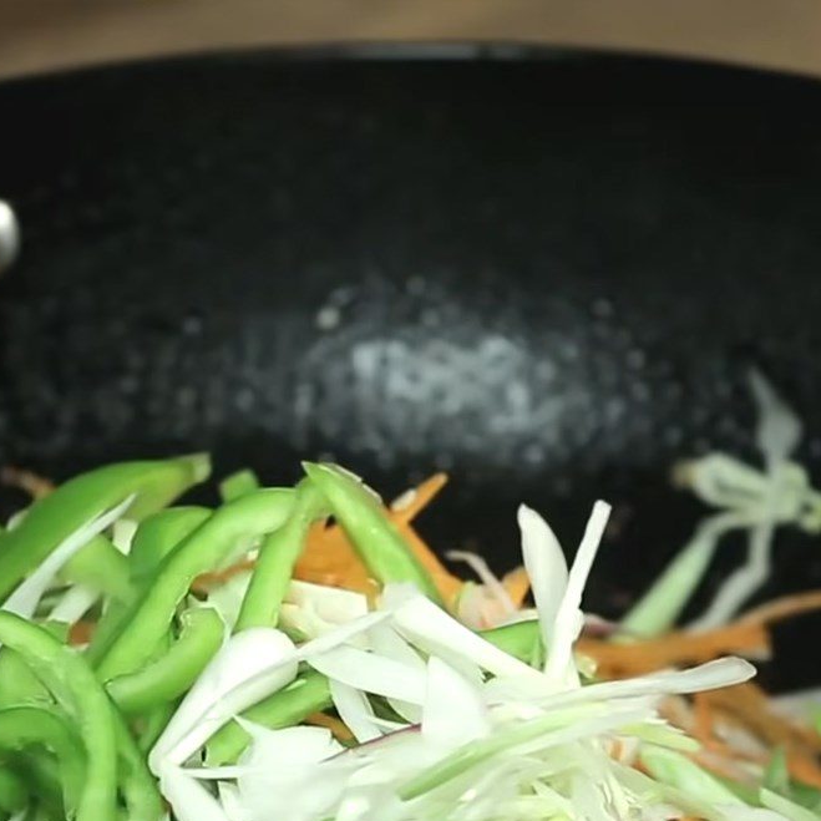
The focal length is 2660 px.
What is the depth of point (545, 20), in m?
0.720
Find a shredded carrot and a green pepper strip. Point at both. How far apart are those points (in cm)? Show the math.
Shredded carrot: pixel (678, 648), depth ≈ 52.3 cm
Green pepper strip: pixel (28, 553), depth ≈ 45.0 cm
Offset across the image ≈ 12.2 cm
Depth offset = 52.3 − 45.0 = 7.3 cm
Distance = √(offset across the image² + depth offset²) = √(12.2² + 7.3²) = 14.2 cm
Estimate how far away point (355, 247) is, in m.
0.571
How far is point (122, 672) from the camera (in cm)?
41.5
